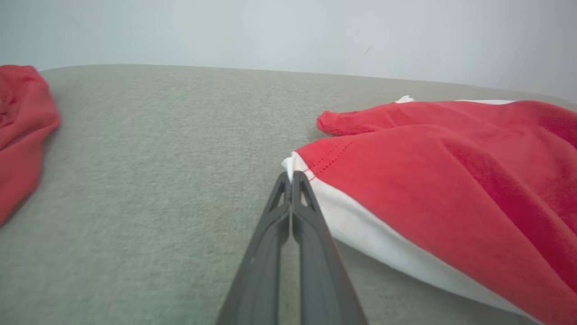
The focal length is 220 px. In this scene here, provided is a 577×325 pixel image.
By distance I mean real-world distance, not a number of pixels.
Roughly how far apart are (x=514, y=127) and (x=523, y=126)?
0.033 feet

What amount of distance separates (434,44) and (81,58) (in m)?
0.773

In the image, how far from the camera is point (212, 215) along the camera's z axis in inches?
5.43

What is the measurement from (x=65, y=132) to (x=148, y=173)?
10.2cm

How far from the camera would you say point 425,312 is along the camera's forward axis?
11.3 cm

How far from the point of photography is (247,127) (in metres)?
0.201

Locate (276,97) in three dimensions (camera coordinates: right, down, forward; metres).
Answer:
(-0.016, -0.086, 0.250)

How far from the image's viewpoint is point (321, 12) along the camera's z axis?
423mm

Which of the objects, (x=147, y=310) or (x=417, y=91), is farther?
(x=417, y=91)

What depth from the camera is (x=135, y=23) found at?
0.402 meters

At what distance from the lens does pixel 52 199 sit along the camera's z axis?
0.134m

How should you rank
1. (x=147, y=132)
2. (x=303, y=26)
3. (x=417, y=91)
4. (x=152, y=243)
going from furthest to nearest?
(x=303, y=26) → (x=417, y=91) → (x=147, y=132) → (x=152, y=243)

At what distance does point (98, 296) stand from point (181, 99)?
0.190 meters

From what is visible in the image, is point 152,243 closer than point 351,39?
Yes

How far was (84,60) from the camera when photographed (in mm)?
432

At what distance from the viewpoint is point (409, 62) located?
508 millimetres

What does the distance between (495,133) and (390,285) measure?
19.1 centimetres

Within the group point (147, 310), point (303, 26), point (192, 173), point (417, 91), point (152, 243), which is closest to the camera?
point (147, 310)

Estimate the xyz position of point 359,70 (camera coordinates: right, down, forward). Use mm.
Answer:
(165, -241, 511)

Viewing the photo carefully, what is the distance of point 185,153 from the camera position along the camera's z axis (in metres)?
0.171

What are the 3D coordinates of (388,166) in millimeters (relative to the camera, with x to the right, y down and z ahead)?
(59, -3, 130)

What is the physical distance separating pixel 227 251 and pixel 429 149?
133 mm

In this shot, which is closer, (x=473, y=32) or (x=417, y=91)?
(x=417, y=91)
